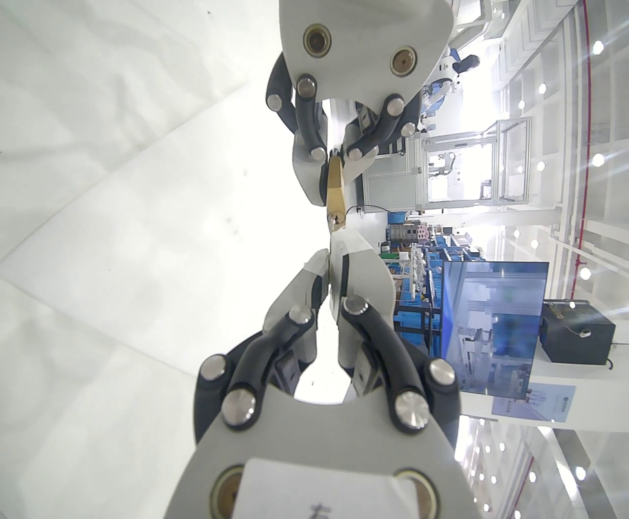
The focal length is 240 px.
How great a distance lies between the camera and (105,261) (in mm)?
160

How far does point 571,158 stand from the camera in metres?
3.779

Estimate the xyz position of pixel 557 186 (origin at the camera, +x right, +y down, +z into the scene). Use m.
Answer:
(4.542, -1.159, 4.166)

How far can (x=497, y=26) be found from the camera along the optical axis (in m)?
4.577

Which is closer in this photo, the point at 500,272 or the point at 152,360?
the point at 152,360

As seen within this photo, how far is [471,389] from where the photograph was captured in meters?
2.299

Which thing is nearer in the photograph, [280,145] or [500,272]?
[280,145]

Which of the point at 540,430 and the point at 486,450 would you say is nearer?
the point at 540,430

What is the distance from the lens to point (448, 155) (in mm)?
2728

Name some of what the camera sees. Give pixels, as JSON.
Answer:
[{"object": "key", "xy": [336, 227]}]

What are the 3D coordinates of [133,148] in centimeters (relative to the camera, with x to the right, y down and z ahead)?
(-14.8, -7.9, 17.5)

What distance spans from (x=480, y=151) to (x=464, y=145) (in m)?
0.228

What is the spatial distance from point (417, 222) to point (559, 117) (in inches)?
126.28

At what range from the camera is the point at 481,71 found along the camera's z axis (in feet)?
16.260

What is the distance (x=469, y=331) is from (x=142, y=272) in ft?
8.579

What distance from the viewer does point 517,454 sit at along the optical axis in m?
3.958

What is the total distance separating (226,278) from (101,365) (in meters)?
0.134

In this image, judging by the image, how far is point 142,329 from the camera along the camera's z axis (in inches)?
7.22
